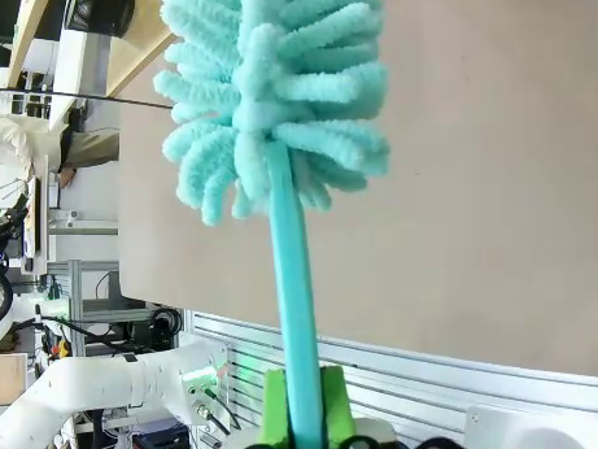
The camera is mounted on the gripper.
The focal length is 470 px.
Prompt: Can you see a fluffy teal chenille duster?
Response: yes

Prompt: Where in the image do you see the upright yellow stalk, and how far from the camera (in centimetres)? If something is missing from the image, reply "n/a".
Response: n/a

